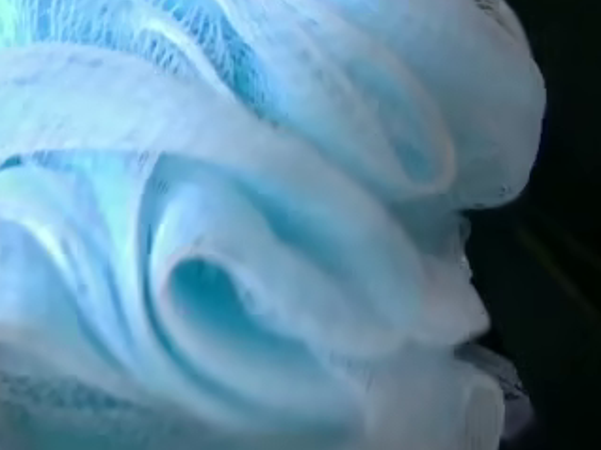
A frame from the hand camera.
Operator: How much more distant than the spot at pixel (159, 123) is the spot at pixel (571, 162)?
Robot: 91 mm behind.
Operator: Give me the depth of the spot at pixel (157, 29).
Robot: The camera is 83 mm from the spot at pixel (157, 29).
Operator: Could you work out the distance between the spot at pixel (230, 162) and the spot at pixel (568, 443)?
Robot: Somewhere around 64 mm.
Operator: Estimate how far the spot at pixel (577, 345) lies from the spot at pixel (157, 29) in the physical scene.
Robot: Around 73 mm, point to point.
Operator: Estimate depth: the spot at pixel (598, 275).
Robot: Maybe 97 mm.
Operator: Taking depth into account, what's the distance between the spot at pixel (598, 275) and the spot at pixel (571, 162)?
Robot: 80 mm or so.
